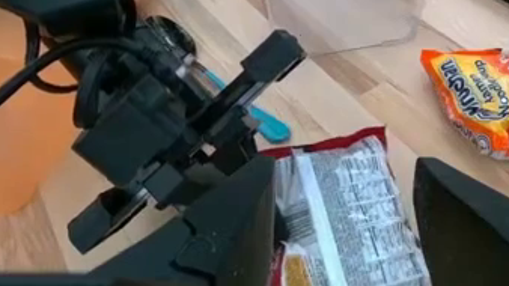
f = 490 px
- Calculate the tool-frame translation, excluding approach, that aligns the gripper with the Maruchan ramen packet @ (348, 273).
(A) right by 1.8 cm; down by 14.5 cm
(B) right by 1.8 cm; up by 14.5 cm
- A
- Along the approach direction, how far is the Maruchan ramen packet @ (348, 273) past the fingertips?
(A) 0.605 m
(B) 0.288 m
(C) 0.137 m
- C
